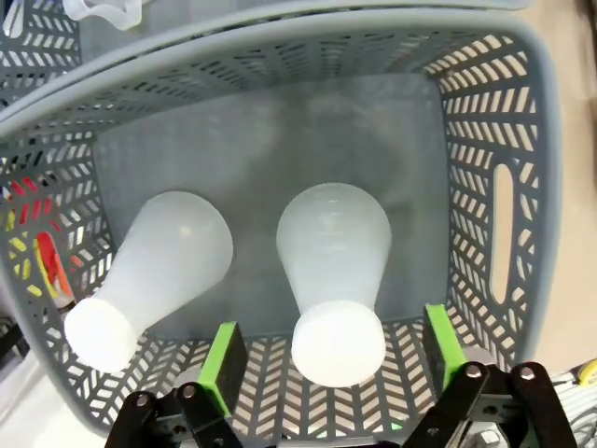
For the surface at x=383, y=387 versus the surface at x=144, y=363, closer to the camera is the surface at x=383, y=387.
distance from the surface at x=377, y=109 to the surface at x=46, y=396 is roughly 59.5in
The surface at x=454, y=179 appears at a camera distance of 9.0in.
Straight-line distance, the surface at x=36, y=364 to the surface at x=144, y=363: 57.4in.
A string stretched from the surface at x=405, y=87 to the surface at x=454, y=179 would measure 3.0in.
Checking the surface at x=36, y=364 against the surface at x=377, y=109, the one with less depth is the surface at x=377, y=109.
